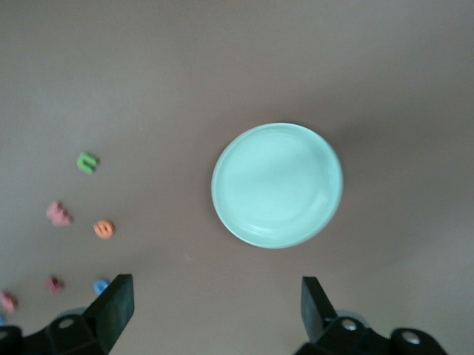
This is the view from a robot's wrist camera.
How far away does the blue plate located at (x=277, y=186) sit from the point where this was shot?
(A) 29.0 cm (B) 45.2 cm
B
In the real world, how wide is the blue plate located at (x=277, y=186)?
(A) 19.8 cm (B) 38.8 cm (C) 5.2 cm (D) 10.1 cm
A
